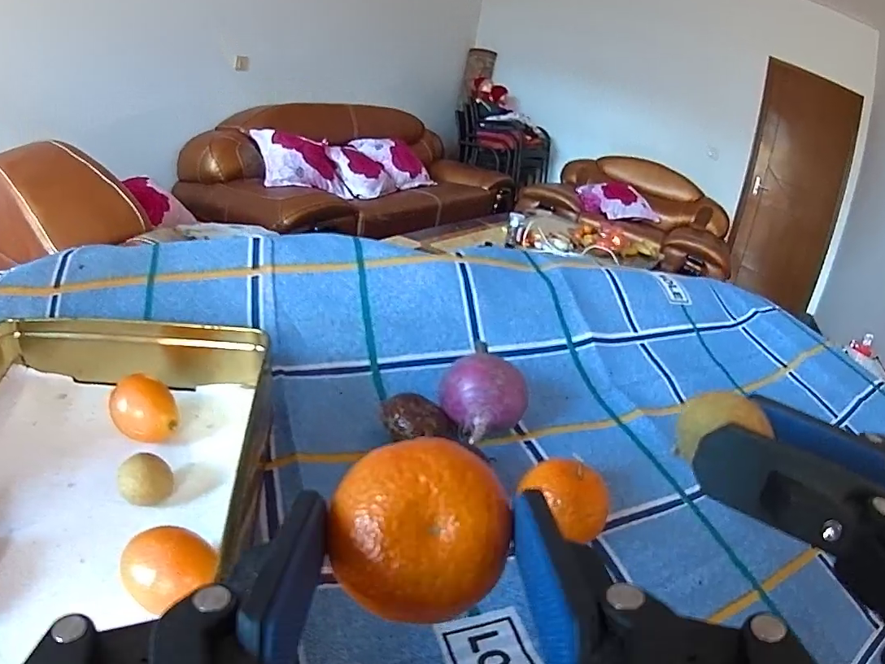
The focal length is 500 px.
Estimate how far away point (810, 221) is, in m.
2.997
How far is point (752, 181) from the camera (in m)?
3.147
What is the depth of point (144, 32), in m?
1.712
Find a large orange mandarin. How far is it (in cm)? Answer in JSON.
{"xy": [419, 530], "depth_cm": 10.5}
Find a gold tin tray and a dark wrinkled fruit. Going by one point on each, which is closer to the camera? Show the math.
Gold tin tray: pixel (250, 464), depth ~ 19.9 cm
Dark wrinkled fruit: pixel (416, 413), depth ~ 27.0 cm
Compare the depths: 19.9 < 27.0
Closer to the camera: gold tin tray
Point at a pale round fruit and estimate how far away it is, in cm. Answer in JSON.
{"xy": [147, 476], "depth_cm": 20.1}
